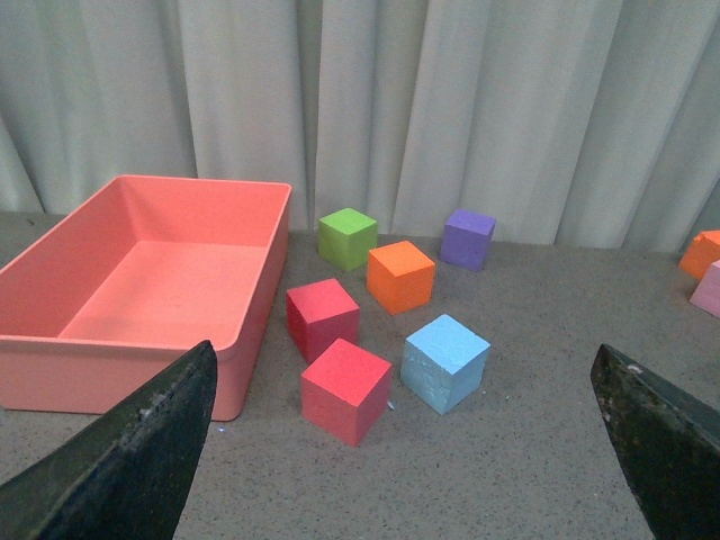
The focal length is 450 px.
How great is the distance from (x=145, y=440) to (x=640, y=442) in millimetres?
88

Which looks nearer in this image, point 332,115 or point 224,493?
point 224,493

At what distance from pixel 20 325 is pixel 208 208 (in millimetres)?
276

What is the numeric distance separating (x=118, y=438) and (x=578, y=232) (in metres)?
0.780

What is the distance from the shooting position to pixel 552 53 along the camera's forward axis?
57.3cm

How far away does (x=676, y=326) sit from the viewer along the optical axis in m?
0.572

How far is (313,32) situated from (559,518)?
23.79 inches

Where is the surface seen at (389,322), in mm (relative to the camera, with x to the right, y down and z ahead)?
(37, 56, 547)

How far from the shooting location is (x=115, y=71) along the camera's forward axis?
0.590 meters

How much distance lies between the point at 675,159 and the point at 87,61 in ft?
2.813

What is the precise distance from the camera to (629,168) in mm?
651

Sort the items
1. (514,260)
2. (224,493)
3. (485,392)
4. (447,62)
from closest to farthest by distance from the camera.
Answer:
(224,493)
(485,392)
(447,62)
(514,260)

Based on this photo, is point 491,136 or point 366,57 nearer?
point 366,57

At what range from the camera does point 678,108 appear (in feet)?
2.016

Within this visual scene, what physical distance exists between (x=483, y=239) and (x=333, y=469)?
38.1 centimetres

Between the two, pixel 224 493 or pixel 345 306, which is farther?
pixel 345 306

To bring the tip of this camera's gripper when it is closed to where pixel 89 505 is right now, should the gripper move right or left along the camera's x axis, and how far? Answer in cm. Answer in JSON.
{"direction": "left", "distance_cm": 4.7}

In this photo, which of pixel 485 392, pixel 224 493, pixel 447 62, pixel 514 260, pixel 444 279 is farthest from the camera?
pixel 514 260

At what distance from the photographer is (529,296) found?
609 mm

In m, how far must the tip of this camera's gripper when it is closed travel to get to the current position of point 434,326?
0.355

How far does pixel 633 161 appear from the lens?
64.3 cm

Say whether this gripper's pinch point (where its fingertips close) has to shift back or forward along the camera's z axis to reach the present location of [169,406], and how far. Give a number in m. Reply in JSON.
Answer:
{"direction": "back", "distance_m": 0.024}

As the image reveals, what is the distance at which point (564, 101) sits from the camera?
600mm

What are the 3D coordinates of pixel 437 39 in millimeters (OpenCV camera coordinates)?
(96, -294, 554)

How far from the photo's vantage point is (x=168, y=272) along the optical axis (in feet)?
1.976

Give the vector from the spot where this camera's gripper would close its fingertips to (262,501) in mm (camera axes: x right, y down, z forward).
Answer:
(-87, 159, 251)

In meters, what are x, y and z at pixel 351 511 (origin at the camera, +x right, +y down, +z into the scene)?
(-0.006, 0.184, 0.351)
